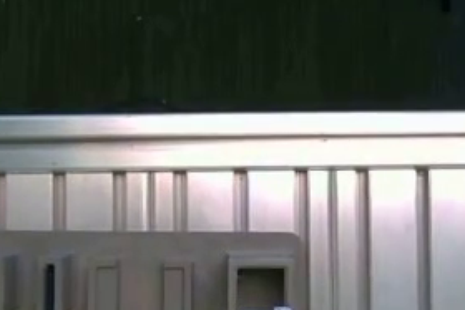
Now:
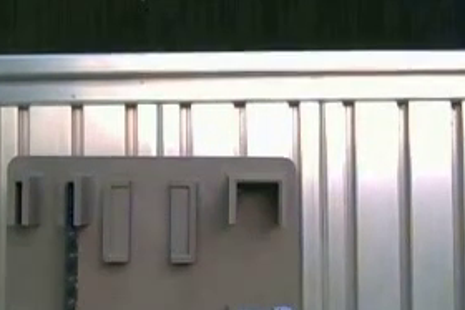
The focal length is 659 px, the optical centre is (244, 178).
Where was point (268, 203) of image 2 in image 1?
[272, 287]
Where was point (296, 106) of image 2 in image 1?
[303, 174]
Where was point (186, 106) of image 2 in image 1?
[181, 174]
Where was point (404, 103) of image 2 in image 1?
[424, 170]
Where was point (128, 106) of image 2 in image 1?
[116, 174]
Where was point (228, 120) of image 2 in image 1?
[227, 189]
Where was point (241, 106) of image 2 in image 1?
[242, 174]
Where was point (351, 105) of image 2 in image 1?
[364, 172]
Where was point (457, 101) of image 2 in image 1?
out of view
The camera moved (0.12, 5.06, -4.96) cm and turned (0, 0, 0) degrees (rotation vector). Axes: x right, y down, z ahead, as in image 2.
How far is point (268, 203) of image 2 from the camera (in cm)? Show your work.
In image 1: (272, 287)
Lens distortion: small
With the camera's turn undone = (272, 287) rotated by (0, 0, 0) degrees = (272, 287)
Parallax in y = 287 − 203 = 84 px
Pixels from centre = 287 − 178 = 109 px
Depth = (focal length × move down − pixels from centre × move ahead) ÷ parallax = (659 × 5.06 − 109 × (-4.96)) ÷ 84 = (3334.54 − (-540.64)) ÷ 84 = 3875.18 ÷ 84 = 46.1 cm
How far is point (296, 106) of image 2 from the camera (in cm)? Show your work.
In image 1: (303, 174)
Lens distortion: small
With the camera's turn undone = (303, 174) rotated by (0, 0, 0) degrees = (303, 174)
Parallax in y = 174 − 106 = 68 px
Pixels from centre = 174 − 178 = -4 px
Depth = (focal length × move down − pixels from centre × move ahead) ÷ parallax = (659 × 5.06 − (-4) × (-4.96)) ÷ 68 = (3334.54 − 19.84) ÷ 68 = 3314.7 ÷ 68 = 48.7 cm
